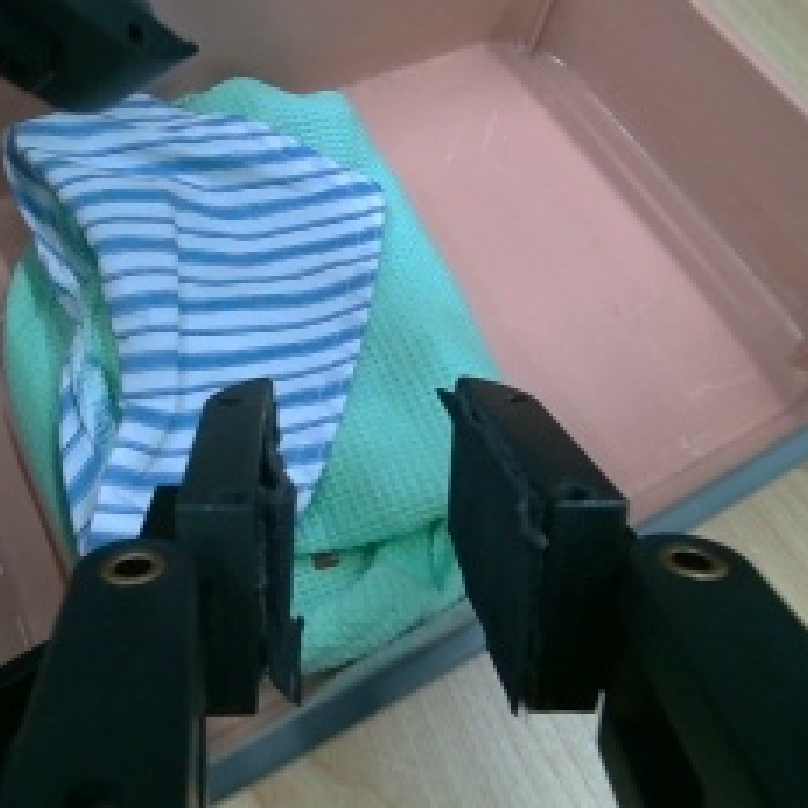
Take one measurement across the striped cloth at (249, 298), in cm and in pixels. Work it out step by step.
Physical size ≈ 8.2 cm
Endpoints: (76, 330), (375, 275)
Size in the image = √((375 − 76)² + (330 − 275)²) = 304 px
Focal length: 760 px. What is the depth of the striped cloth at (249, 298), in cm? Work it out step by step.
Distance = focal length × physical size ÷ size in the image = 760 × 8.2 ÷ 304 = 20.5 cm
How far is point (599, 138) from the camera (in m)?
0.273
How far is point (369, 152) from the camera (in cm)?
23.7
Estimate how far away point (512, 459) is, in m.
0.083
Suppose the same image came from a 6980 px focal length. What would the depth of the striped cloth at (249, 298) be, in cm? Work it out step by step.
Distance = focal length × physical size ÷ size in the image = 6980 × 8.2 ÷ 304 = 188.3 cm
